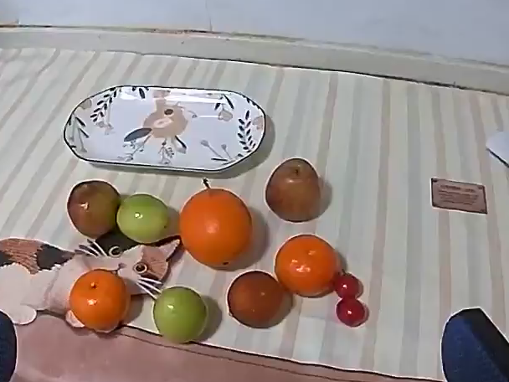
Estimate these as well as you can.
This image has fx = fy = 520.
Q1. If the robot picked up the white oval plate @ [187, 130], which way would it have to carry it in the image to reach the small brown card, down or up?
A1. down

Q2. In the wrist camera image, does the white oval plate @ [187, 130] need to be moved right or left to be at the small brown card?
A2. right

